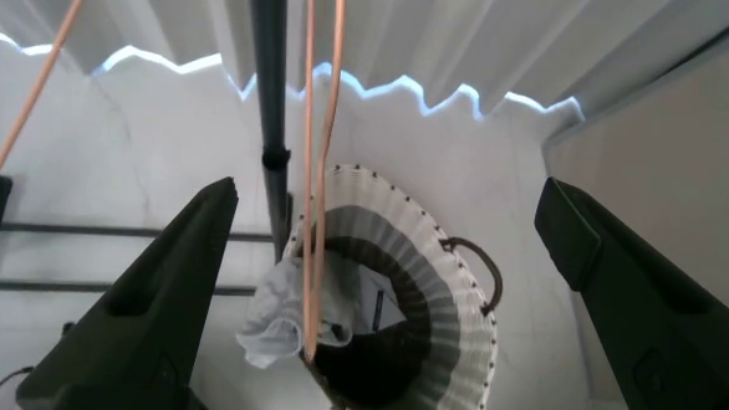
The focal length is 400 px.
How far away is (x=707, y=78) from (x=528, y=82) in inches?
17.66

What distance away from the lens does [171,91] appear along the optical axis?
115.2 centimetres

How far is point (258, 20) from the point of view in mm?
229

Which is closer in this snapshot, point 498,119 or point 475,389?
point 475,389

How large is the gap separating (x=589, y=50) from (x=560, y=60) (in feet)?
0.239

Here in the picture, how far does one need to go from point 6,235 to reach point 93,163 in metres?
0.262

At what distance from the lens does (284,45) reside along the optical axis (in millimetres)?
259

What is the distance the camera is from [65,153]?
1.052m

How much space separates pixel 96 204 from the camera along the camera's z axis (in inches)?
40.68

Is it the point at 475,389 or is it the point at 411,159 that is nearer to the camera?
the point at 475,389

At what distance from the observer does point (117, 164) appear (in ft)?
3.513

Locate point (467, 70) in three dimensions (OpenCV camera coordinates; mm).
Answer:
(294, -387, 1149)

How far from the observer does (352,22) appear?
1.023 meters

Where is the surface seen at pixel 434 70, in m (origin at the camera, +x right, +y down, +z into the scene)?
(0.208, -0.398, 1.183)

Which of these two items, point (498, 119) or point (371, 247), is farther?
point (498, 119)

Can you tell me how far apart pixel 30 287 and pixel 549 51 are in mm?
1436

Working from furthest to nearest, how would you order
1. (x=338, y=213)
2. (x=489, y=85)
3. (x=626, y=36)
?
(x=489, y=85)
(x=626, y=36)
(x=338, y=213)

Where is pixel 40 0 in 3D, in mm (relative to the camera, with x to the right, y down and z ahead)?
(-745, -471, 896)

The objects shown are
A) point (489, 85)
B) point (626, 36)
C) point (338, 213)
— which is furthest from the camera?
point (489, 85)

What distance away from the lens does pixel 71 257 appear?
3.234 feet

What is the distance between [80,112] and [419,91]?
3.263 feet

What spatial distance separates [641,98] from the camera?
1049mm

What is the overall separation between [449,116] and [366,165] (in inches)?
13.31
